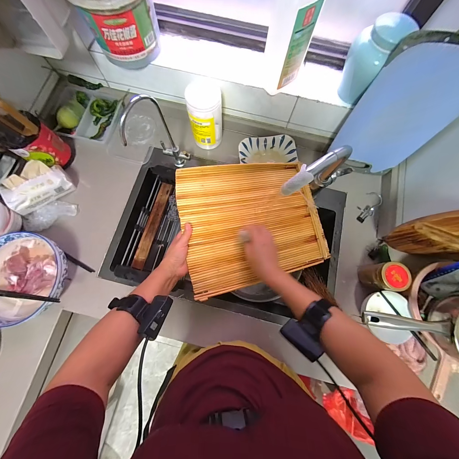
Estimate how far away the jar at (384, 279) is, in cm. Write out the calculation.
Opposite edges: (357, 277), (412, 277)
Real size ≈ 14.5 cm
Size in pixels = 412 - 357 = 55 px
Focal length ≈ 200 px
Depth = focal length * real size / size in pixels = 200 * 14.5 / 55 = 52.7 cm
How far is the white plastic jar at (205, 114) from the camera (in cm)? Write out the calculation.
Opposite edges: (203, 78), (205, 149)
Real size ≈ 21.6 cm
Size in pixels = sqrt((205 - 203)^2 + (149 - 78)^2) = 71 px
Depth = focal length * real size / size in pixels = 200 * 21.6 / 71 = 60.8 cm
